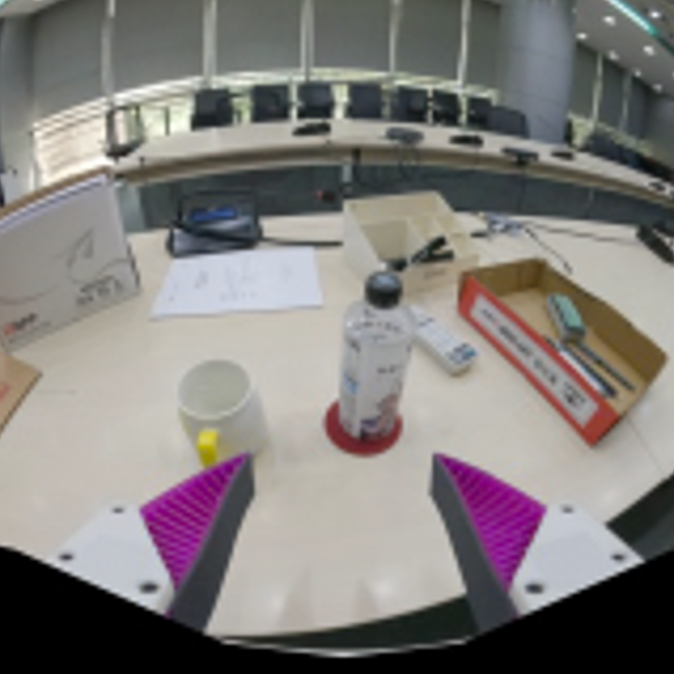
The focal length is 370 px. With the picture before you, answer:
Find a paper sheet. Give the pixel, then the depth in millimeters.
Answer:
(243,277), 663 millimeters

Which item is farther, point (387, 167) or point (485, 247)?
point (387, 167)

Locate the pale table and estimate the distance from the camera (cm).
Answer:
(337, 527), 32.9 cm

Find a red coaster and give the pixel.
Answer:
(366, 442)

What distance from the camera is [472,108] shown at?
16.658 ft

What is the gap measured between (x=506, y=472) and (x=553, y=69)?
4.762m

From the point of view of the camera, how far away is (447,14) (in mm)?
4005

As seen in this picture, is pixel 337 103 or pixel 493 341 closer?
pixel 493 341

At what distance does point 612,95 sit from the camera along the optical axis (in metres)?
5.164

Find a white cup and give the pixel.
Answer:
(222,404)

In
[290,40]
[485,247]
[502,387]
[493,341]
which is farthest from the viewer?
[290,40]

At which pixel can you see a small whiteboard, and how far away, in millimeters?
[57,260], 470 millimeters

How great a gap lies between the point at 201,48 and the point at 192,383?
5.176 meters

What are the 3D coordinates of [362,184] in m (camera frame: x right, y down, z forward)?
(0.149, -0.911, 2.083)

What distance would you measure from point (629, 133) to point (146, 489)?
429.40 inches

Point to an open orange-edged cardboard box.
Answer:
(565, 341)

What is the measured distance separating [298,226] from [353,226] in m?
0.249

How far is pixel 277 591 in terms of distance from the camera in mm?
275

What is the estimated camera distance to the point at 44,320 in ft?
1.644

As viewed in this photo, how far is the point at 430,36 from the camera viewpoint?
424.6 centimetres

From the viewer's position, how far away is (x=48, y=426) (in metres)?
0.380

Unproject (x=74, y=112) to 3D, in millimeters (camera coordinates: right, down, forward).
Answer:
(-3612, -2972, 3272)

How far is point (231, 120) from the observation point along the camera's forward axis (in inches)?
150.46
